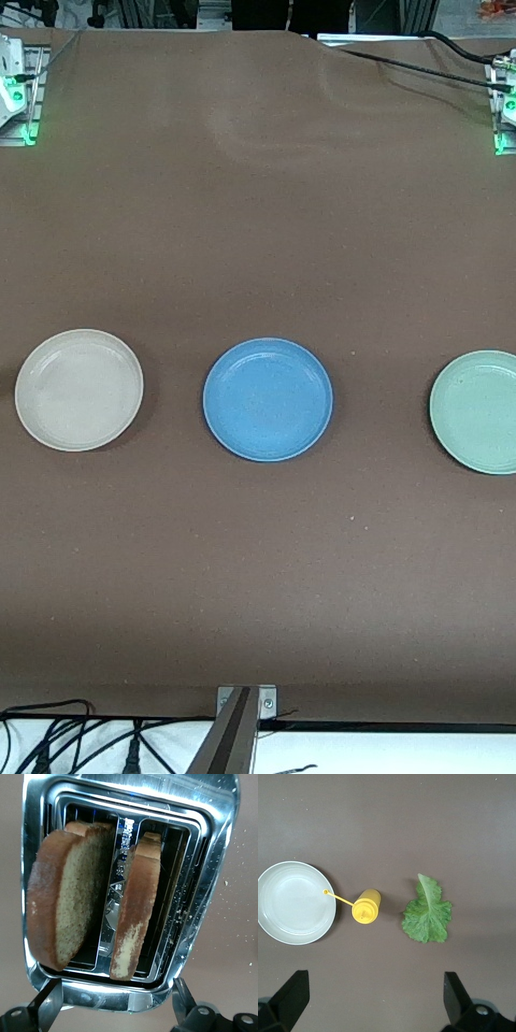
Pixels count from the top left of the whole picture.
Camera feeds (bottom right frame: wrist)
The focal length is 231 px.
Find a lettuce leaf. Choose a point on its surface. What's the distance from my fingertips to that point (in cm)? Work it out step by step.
Where the fingertips would meet: pixel (378, 977), depth: about 16.4 cm
Lettuce leaf: pixel (428, 914), depth: about 52.9 cm
Ahead = object depth - fingertip depth = 52.9 - 16.4 = 36.5 cm
Right of the fingertips: about 9.0 cm
Down from the fingertips: about -1.2 cm
Total distance = sqrt(ahead^2 + right^2 + down^2) = sqrt(36.5^2 + 9.0^2 + (-1.2)^2) = 37.6 cm
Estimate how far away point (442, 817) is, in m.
0.522
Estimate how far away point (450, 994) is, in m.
0.129
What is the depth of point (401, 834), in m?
0.529
